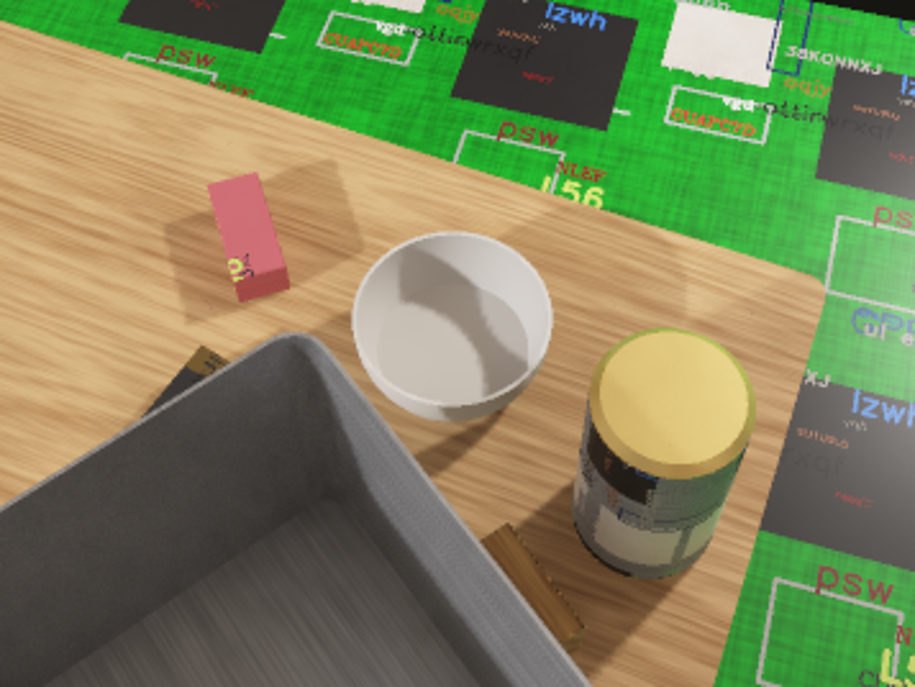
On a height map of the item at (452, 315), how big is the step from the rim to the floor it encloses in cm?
3.3cm
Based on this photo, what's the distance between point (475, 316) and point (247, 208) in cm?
13.1cm
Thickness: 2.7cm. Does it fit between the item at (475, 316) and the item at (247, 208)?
yep
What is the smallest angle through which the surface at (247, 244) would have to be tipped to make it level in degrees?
0 degrees
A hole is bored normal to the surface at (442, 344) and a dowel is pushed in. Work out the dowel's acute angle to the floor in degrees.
90 degrees
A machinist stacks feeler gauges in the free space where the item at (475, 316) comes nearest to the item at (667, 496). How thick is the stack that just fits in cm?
4.1cm
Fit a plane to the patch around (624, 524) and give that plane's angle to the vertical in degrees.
0 degrees
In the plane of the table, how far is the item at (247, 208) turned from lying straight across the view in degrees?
72 degrees
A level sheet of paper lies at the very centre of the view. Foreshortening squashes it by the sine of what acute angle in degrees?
61 degrees
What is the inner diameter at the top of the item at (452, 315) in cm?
9.2cm
